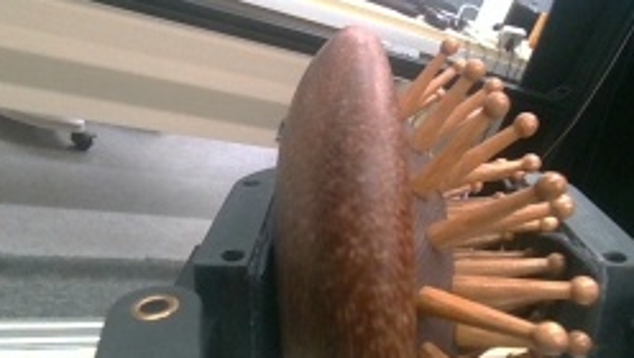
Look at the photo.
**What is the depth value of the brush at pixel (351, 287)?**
6.5 cm

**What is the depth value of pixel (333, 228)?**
6.8 cm

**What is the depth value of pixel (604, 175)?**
136.1 cm

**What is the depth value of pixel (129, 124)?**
130.5 cm

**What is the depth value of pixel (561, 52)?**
124.2 cm

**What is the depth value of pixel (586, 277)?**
7.9 cm

